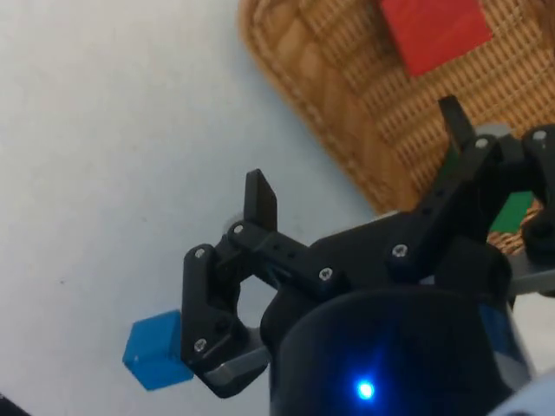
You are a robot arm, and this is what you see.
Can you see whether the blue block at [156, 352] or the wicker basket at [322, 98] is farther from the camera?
The blue block is the farther one.
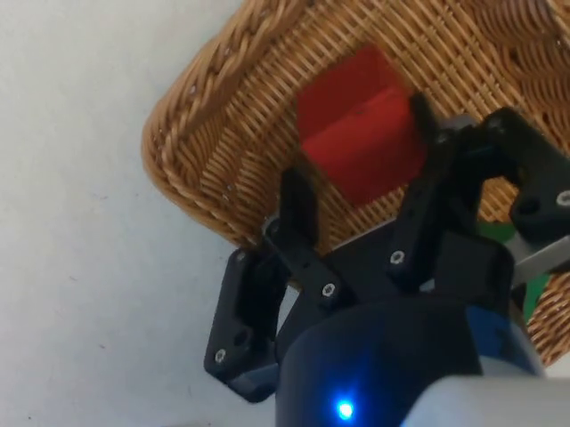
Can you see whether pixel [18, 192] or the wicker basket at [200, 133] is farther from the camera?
Pixel [18, 192] is the farther one.
